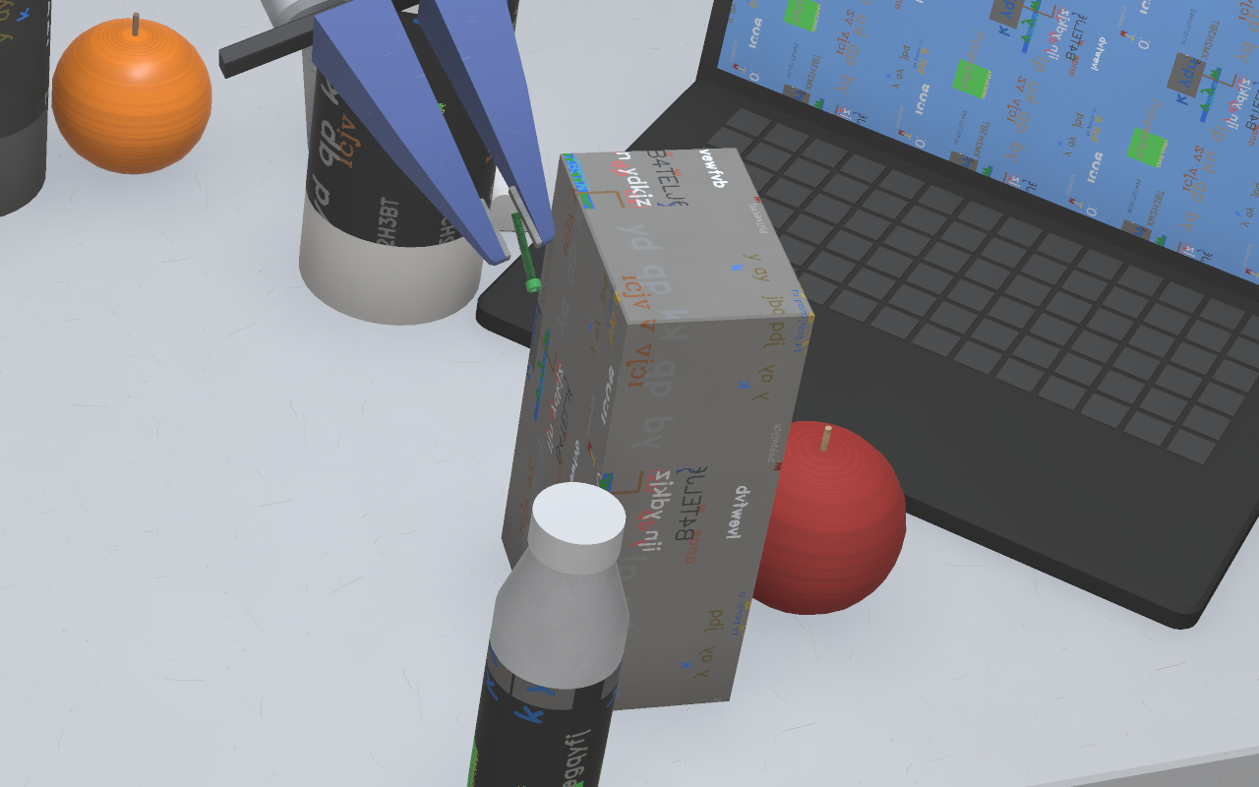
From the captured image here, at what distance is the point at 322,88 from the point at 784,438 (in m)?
0.283

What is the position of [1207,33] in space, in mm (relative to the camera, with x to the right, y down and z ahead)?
(242, -151, 1350)

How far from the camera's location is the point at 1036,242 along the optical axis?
4.607ft

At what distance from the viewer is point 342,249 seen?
1298mm

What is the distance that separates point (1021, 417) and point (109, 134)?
0.393 m

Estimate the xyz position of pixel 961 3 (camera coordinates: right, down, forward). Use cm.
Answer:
(14.4, -16.9, 139.4)

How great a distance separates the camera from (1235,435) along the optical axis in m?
1.317

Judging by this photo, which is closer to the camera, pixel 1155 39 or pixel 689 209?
pixel 689 209

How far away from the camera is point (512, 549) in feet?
3.955

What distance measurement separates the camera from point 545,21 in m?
1.510

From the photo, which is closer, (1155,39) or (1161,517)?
(1161,517)

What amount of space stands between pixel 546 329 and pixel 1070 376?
0.933 ft

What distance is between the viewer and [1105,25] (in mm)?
1368

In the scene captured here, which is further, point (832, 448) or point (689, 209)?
point (832, 448)

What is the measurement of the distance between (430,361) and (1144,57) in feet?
1.090

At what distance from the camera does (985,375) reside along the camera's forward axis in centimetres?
132.5

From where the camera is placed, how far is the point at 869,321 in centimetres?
134.3
